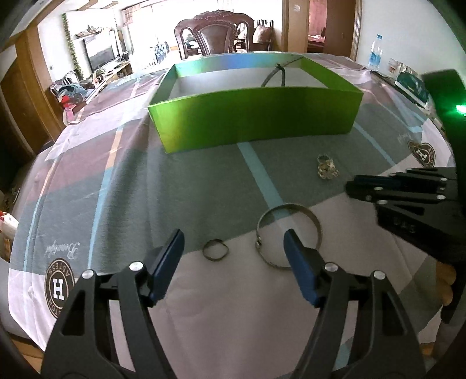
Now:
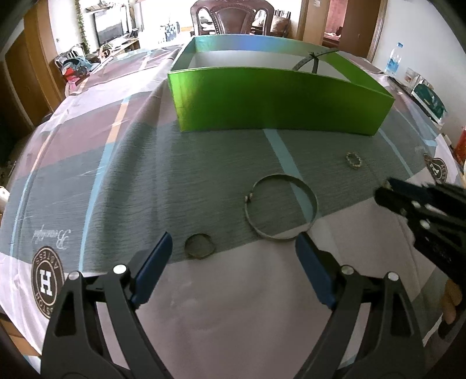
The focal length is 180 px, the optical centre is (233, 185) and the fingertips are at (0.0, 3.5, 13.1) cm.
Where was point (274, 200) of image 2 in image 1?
[246, 205]
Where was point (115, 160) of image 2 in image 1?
[114, 182]
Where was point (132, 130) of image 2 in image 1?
[126, 156]
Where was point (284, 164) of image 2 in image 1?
[256, 174]
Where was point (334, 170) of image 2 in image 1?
[307, 172]
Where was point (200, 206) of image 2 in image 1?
[184, 215]
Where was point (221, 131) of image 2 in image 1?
[201, 150]
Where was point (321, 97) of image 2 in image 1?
[290, 107]
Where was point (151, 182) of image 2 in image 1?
[144, 198]
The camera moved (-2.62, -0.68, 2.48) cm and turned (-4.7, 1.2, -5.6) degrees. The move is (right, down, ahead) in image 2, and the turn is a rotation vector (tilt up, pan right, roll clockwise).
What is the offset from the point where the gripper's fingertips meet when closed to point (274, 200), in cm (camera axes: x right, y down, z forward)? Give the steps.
In image 1: (246, 205)
Lens distortion: small
Without the rotation = (246, 205) rotated by (4.7, -1.2, 5.6) degrees = (241, 191)
Parallax in x = 241 − 274 = -33 px
Pixels from centre = 241 − 233 = 8 px
Depth = (focal length × move right − pixels from centre × move ahead) / parallax = (180 × (-2.62) − 8 × 2.48) / (-33) = (-471.6 − 19.84) / (-33) = -491.44 / (-33) = 14.9 cm
Right of the camera = (x − centre x) × depth / focal length = (274 − 233) × 14.9 / 180 = 3.4 cm
Down from the camera = (y − centre y) × depth / focal length = (200 − 185) × 14.9 / 180 = 1.2 cm
From the fingertips = (right, down, depth) − fingertips = (3.4, 1.2, 14.9) − (0.0, 3.5, 13.1) = (3.4, -2.3, 1.8) cm
If I closed now, would that point be between the fingertips? no
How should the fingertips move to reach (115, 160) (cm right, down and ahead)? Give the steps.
In image 1: (114, 182)
Lens distortion: too large to triangulate
Estimated depth ≈ 14.9 cm
Right of the camera ≈ -11.7 cm
Down from the camera ≈ -2.5 cm
From the fingertips = (right, down, depth) − fingertips = (-11.7, -2.5, 14.9) − (0.0, 3.5, 13.1) = (-11.7, -6.0, 1.8) cm
If I closed now, would that point be between the fingertips? no
